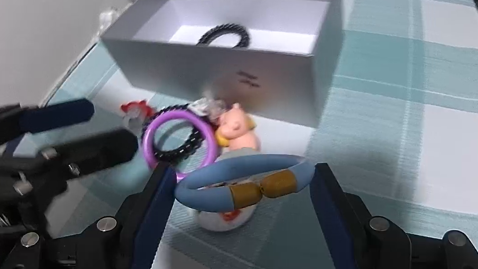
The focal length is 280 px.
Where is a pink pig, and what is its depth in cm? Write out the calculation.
Location: (233, 133)
Edges: (237, 148), (238, 103)
Size in pixels = √((238 - 237)² + (148 - 103)²) = 45 px
Actual size ≈ 3.0 cm
Distance = focal length × actual size / size in pixels = 280 × 3.0 / 45 = 18.7 cm
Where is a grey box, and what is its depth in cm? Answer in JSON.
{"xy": [279, 78], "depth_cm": 15.7}
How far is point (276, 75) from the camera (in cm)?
15.7
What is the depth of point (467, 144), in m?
0.137
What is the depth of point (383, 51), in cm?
20.9
